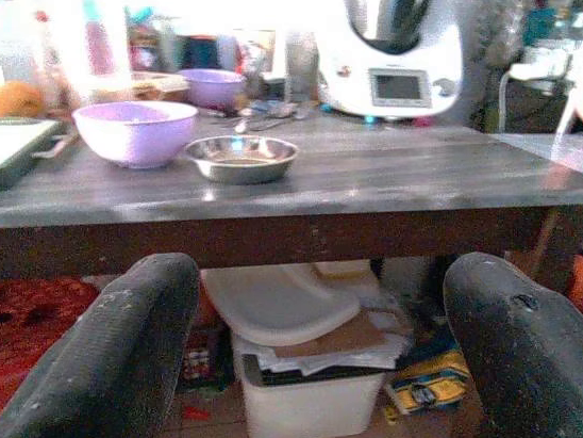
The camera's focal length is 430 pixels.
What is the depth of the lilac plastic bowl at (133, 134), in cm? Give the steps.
Actual span ≈ 11.9 cm
Edges: (81, 134), (192, 134)
Span in pixels = 192 − 81 = 111 px
Depth = focal length × actual span ÷ span in pixels = 430 × 11.9 ÷ 111 = 46.1 cm
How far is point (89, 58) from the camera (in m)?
0.605
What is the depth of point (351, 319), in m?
0.988
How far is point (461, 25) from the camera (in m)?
1.024
